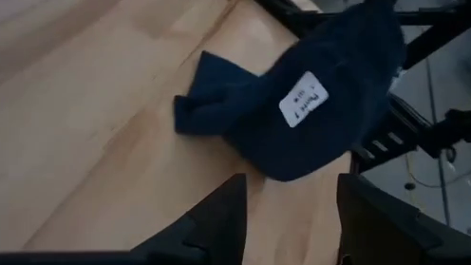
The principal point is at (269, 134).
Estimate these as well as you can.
1. Relative to the gripper's fingertips, what are the x, y and z of the white tag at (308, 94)? Camera axes x right, y down, z forward; units centimetres.
2.8, -5.9, 19.7
